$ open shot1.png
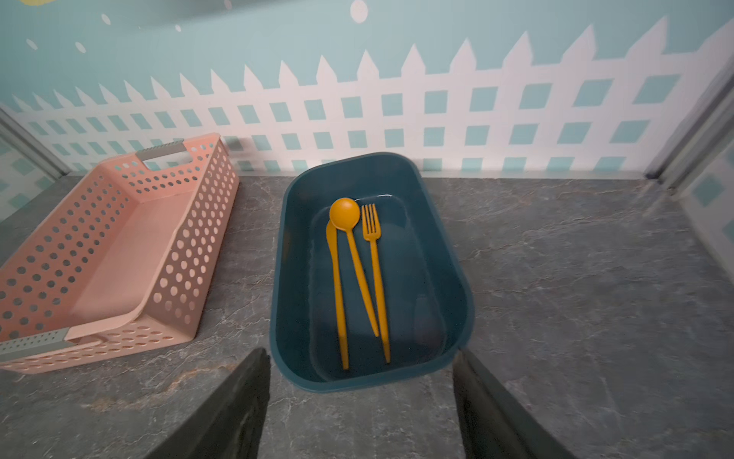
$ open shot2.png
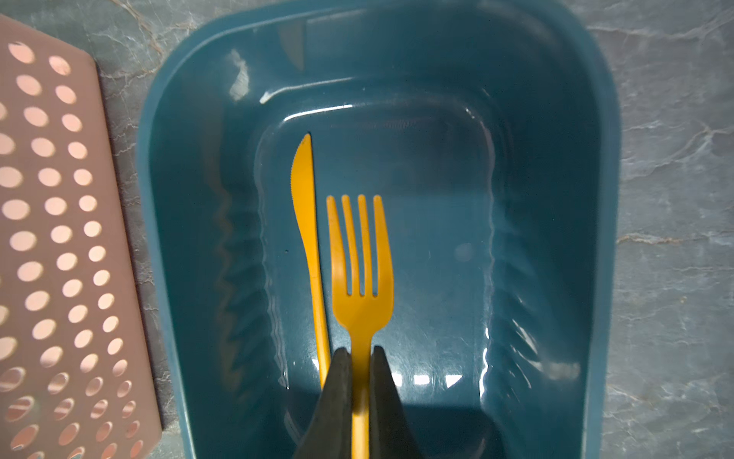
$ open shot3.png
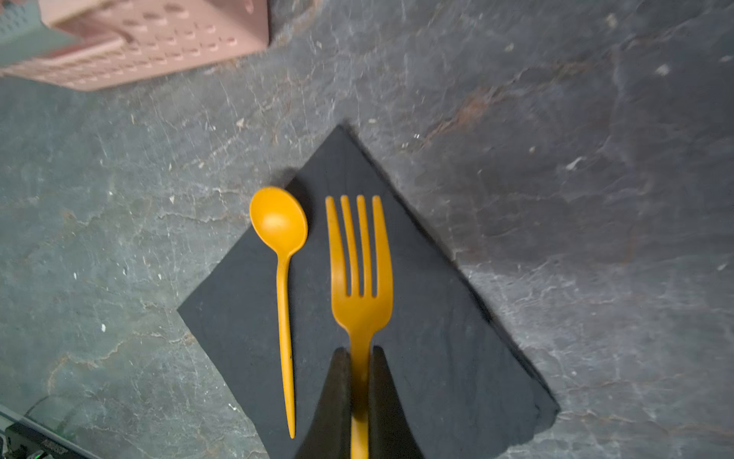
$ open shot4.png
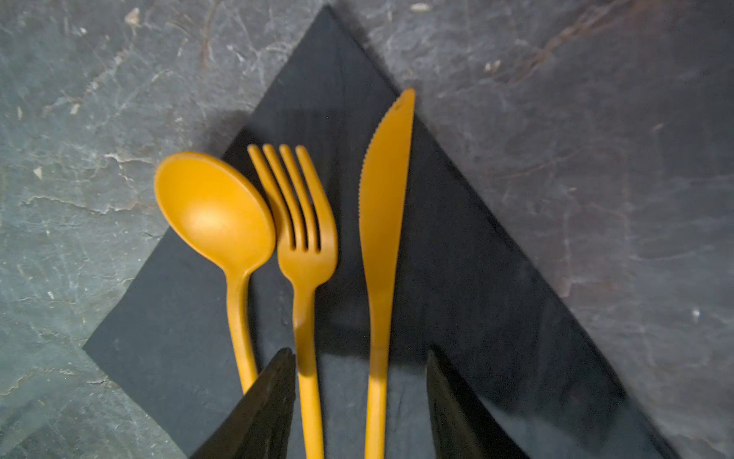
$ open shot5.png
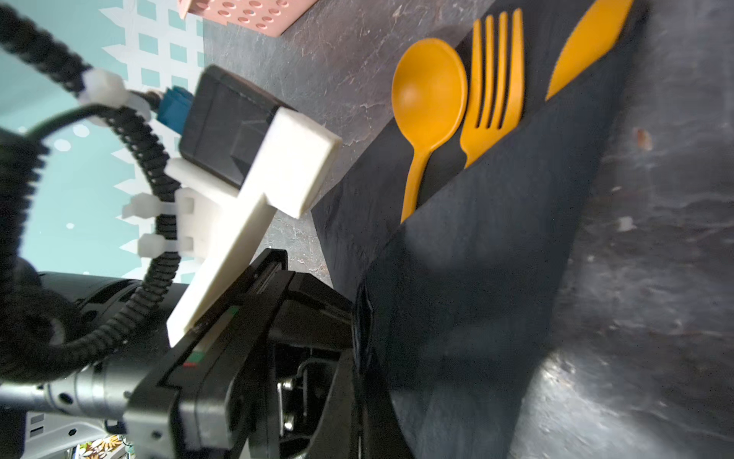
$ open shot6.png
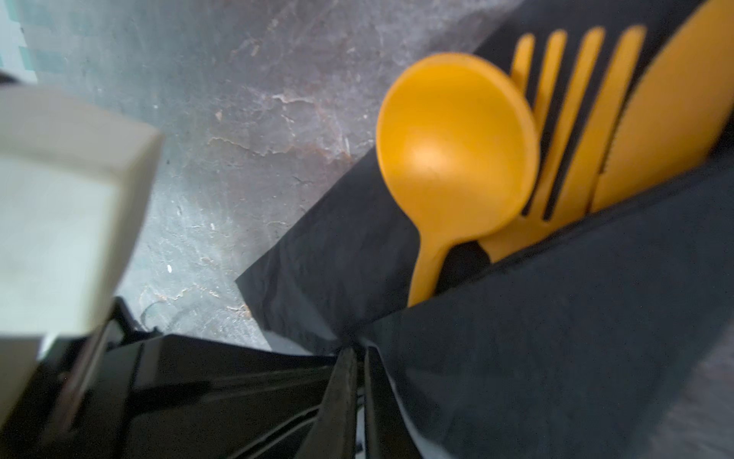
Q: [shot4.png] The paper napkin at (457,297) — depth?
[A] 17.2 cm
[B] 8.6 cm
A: [B] 8.6 cm
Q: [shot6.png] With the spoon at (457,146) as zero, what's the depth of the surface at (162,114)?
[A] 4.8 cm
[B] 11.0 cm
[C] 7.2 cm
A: [B] 11.0 cm
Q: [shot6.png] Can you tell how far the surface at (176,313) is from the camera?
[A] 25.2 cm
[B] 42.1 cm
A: [A] 25.2 cm
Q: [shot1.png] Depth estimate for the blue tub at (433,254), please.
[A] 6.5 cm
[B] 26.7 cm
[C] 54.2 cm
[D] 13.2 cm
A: [B] 26.7 cm
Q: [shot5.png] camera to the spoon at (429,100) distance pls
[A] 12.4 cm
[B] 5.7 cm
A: [A] 12.4 cm
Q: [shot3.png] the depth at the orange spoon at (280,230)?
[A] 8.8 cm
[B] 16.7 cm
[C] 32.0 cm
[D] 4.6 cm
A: [B] 16.7 cm
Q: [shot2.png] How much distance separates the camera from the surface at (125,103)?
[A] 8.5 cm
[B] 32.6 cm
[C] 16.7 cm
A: [C] 16.7 cm
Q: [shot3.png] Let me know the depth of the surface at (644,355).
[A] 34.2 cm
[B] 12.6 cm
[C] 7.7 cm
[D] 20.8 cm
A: [B] 12.6 cm
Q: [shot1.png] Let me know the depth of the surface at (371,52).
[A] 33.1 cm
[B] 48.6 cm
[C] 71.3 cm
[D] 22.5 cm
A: [A] 33.1 cm
